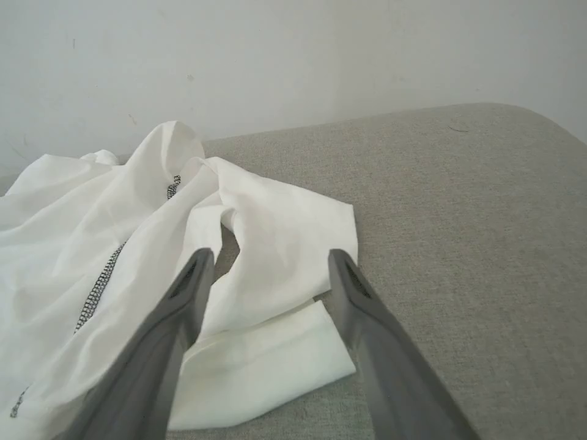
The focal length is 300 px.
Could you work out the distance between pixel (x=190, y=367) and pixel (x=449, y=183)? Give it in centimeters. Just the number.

24.1

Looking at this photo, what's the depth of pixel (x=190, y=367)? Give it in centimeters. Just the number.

16.6

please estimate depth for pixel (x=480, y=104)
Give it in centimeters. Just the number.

38.3

